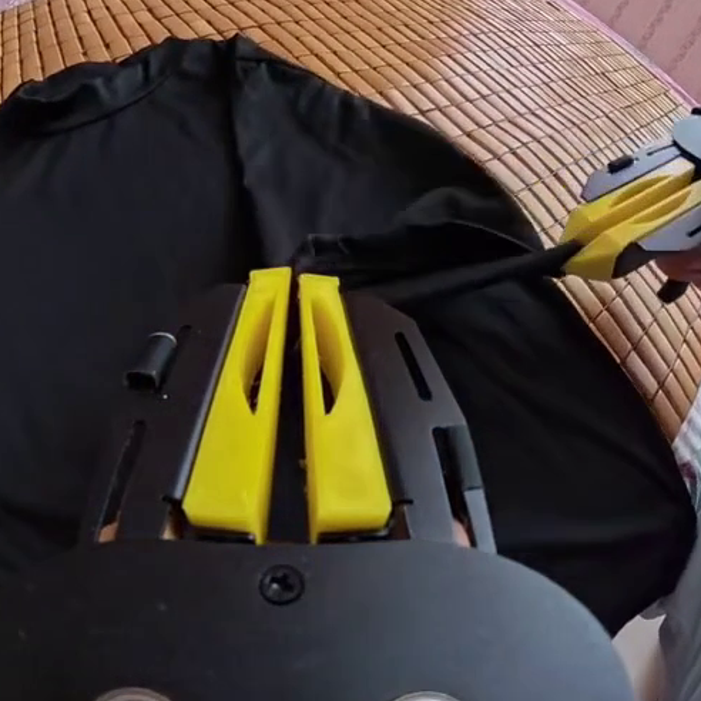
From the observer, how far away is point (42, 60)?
255 millimetres

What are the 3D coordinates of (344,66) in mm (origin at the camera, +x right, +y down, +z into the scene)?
(1, -277, 330)

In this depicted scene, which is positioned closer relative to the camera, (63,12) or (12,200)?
(12,200)

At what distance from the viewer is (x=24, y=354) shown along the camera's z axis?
179mm

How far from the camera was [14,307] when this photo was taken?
184mm

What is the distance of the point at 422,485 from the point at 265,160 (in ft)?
0.85

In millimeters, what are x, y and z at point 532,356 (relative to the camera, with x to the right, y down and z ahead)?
(117, 7, 249)

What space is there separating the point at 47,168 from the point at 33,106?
61 millimetres

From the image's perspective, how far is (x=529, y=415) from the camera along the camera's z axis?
23.5cm

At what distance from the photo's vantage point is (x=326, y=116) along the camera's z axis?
0.28 m

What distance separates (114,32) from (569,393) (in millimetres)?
540

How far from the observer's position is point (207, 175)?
0.816 feet

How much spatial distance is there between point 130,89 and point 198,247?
181mm

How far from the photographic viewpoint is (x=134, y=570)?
4.9cm

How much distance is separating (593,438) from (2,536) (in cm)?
33.8

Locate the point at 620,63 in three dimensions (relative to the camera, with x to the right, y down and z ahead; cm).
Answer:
(54.4, -50.2, 53.9)

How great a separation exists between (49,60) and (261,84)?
240 millimetres

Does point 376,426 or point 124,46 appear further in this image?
point 124,46

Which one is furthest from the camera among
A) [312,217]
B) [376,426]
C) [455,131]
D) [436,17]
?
[436,17]

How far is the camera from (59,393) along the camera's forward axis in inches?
7.01

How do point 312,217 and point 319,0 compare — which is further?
point 319,0

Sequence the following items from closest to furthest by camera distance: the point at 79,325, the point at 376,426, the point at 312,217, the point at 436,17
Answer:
the point at 376,426 → the point at 79,325 → the point at 312,217 → the point at 436,17

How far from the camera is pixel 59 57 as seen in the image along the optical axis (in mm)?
259
